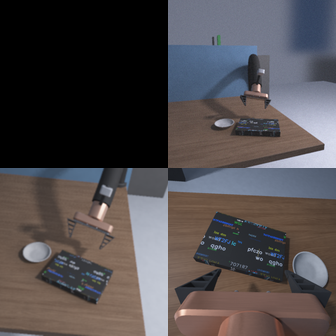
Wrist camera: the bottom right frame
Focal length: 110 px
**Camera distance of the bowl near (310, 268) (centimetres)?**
approx. 29.3 cm

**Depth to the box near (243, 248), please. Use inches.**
approx. 10.1 in

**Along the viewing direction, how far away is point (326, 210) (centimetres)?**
approx. 42.7 cm

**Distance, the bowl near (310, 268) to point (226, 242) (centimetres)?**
approx. 23.5 cm

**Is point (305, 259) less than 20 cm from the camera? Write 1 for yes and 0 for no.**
0

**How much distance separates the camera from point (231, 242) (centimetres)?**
approx. 25.6 cm

